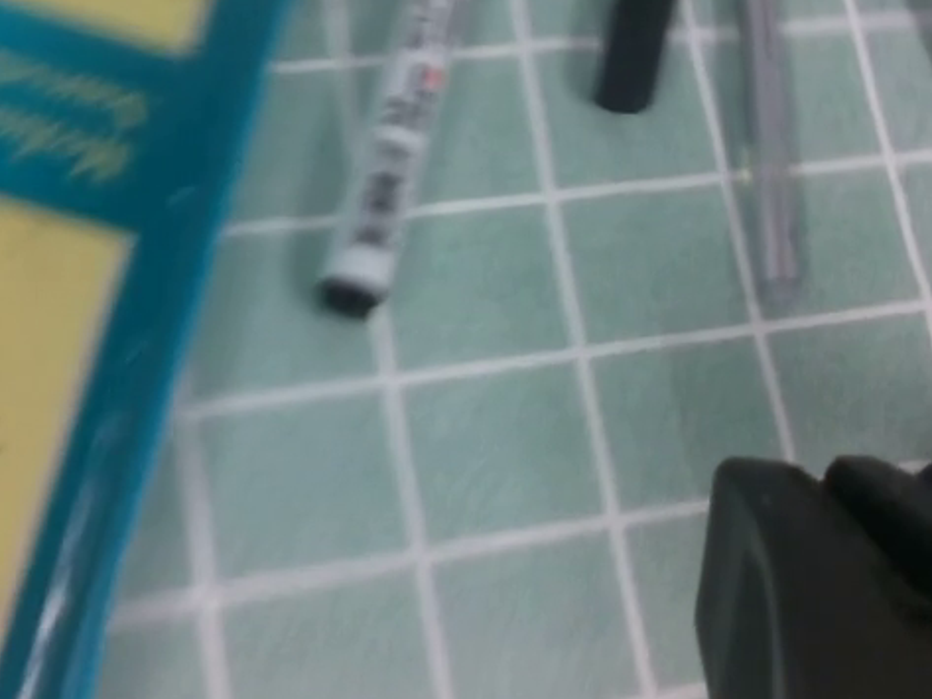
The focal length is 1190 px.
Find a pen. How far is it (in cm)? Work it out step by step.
Pixel: (355, 282)
Edges: (395, 50), (448, 66)
Size in pixels = √((448 - 395)² + (66 - 50)²) = 55 px
Physical size ≈ 1.3 cm
Distance = focal length × physical size / size in pixels = 1190 × 1.3 / 55 = 28.1 cm
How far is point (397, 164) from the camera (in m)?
0.270
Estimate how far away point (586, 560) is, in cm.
26.9
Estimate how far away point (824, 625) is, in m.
0.080
